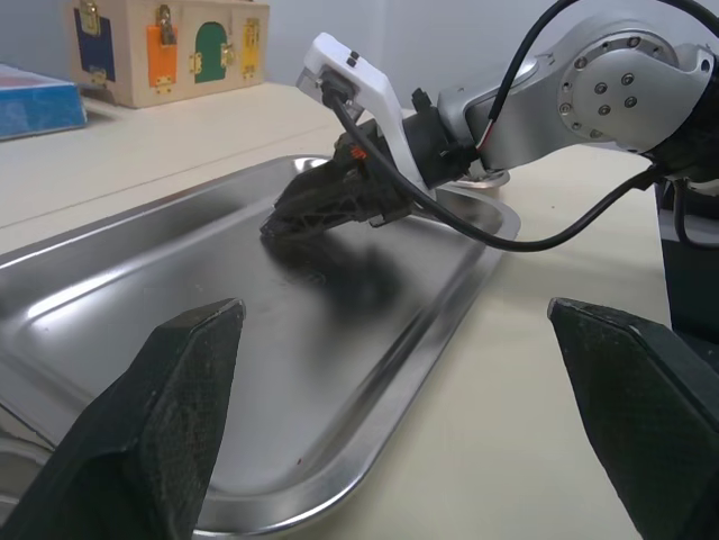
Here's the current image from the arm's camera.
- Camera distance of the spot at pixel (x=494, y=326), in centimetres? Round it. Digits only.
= 24
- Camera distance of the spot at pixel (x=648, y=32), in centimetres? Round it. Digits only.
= 21
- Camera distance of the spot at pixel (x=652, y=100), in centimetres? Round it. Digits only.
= 22
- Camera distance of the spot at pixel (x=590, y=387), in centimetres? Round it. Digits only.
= 8
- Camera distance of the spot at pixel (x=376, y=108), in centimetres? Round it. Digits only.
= 25
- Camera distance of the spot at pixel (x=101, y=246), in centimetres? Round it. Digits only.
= 23
